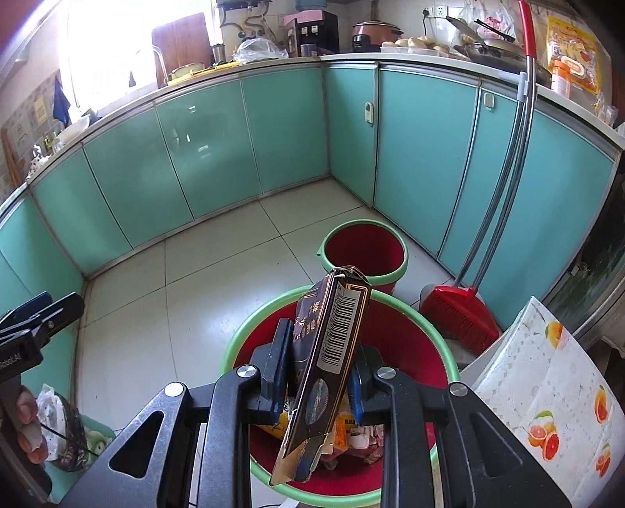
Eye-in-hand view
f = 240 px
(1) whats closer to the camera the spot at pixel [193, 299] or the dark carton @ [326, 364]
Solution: dark carton @ [326, 364]
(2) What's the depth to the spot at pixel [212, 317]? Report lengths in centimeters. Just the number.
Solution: 82
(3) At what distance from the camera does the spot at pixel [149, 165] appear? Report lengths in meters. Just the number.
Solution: 0.86
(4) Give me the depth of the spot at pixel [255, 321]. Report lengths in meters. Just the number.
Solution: 0.25
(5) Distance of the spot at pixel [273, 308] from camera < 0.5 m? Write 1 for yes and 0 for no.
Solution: 1
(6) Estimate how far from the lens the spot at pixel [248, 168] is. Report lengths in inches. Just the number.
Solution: 45
